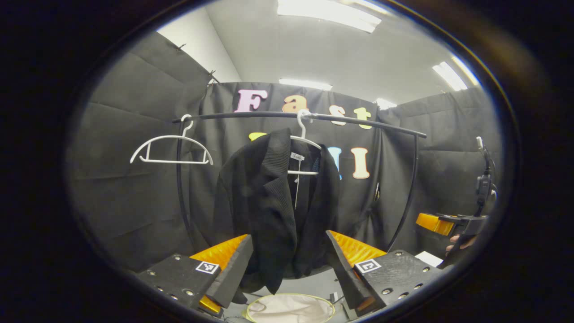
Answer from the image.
The estimated depth of the jacket at (269, 210) from the camera is 28 cm.
The photo places the rail at (358, 121) at a depth of 39 cm.
The photo places pixel (406, 125) at a depth of 87 cm.
The distance from the camera to pixel (298, 156) is 43 cm.
Relative to the camera, pixel (265, 136) sits at a depth of 32 cm.
Of pixel (389, 92) and pixel (292, 111), the one in front from the camera's view is pixel (292, 111).
From the viewpoint of this photo, pixel (335, 87) is 247 cm away.
Measured in 3D, the distance from the rail at (358, 121) to pixel (389, 92) is 295 cm.
